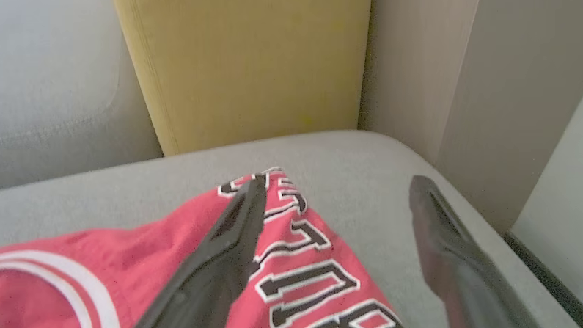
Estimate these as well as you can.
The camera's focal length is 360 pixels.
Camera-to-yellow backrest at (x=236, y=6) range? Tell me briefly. Estimated at 0.401 metres.
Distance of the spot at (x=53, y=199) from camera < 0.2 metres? no
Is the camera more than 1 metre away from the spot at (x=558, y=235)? no
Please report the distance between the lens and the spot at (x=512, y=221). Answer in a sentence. The depth is 0.604 metres.
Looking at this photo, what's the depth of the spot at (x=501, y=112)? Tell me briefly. 0.421 metres, roughly.
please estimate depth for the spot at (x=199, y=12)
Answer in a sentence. Its depth is about 0.396 metres.
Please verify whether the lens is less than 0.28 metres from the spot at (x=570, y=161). no
